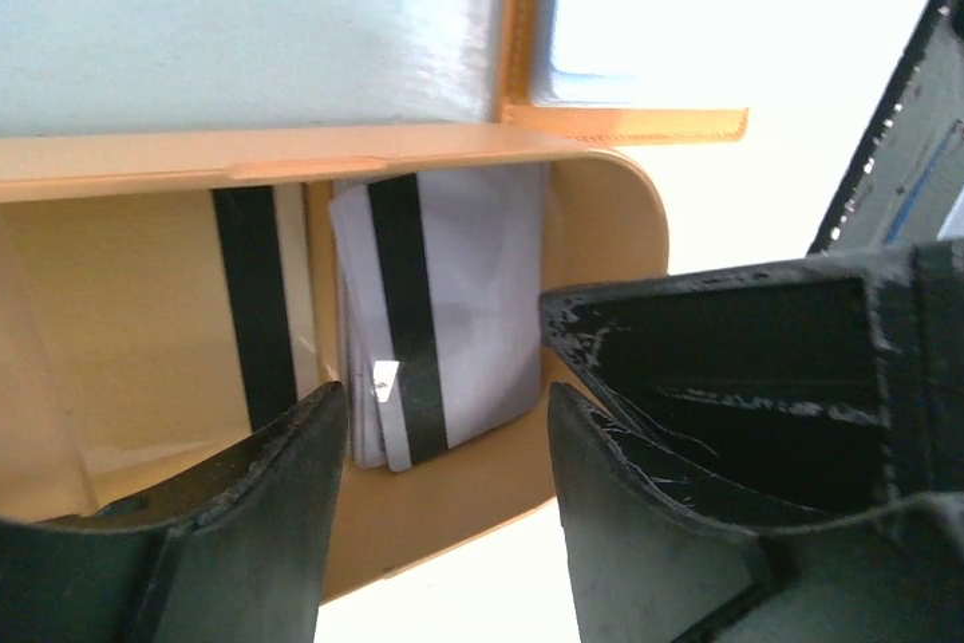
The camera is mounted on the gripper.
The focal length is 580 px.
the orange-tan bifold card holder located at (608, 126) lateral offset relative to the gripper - 1.9 in to the right.
